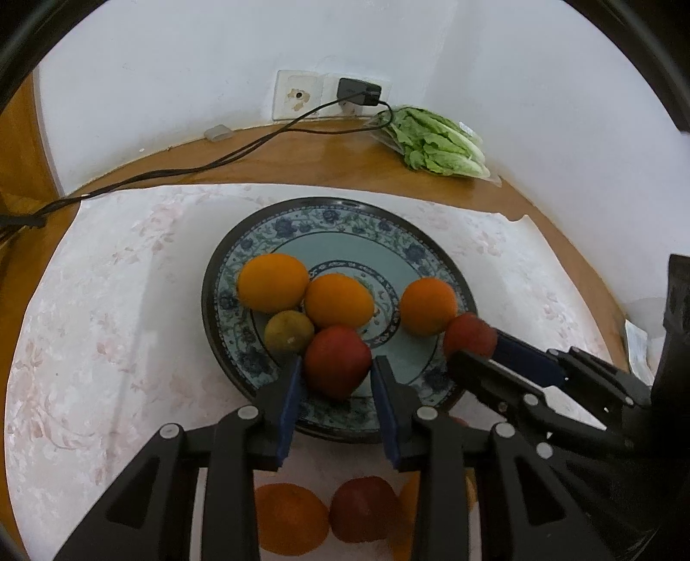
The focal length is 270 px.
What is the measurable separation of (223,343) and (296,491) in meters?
0.076

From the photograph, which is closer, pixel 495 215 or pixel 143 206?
pixel 143 206

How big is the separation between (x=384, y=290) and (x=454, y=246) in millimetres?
111

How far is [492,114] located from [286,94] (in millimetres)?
443

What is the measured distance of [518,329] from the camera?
0.191m

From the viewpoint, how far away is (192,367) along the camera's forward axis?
121 mm

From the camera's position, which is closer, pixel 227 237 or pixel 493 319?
pixel 227 237

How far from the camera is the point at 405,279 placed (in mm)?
187

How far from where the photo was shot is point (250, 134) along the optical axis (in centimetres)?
31.1

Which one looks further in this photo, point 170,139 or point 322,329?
point 170,139

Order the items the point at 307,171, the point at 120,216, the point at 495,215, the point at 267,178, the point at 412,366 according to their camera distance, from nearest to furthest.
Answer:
the point at 412,366 → the point at 120,216 → the point at 267,178 → the point at 307,171 → the point at 495,215

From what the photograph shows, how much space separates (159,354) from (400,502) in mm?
141

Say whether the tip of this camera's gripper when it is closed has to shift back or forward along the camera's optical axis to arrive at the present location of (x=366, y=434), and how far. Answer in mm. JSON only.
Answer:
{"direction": "back", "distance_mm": 24}

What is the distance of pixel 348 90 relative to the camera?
13.50 inches

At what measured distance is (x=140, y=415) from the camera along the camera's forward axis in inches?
3.84

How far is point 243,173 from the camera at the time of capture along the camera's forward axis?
9.66 inches

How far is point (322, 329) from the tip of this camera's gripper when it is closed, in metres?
0.018

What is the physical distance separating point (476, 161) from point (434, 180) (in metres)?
0.098

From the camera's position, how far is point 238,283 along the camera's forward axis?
5.11 inches

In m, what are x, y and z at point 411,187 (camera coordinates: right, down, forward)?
(0.095, -0.133, 0.300)

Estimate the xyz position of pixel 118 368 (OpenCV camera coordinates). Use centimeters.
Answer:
(-12.0, 4.1, 10.7)

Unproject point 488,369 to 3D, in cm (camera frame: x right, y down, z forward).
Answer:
(7.0, 3.4, 10.2)

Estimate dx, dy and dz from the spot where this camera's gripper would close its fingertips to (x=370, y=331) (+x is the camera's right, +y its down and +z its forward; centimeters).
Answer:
(2.1, -1.3, 2.6)

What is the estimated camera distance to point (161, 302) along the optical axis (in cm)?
13.8

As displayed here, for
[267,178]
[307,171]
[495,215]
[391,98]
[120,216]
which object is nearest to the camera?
[120,216]

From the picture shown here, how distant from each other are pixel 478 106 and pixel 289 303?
62.3cm

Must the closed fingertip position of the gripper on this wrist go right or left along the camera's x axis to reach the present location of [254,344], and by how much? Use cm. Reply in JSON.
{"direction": "left", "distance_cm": 4.1}
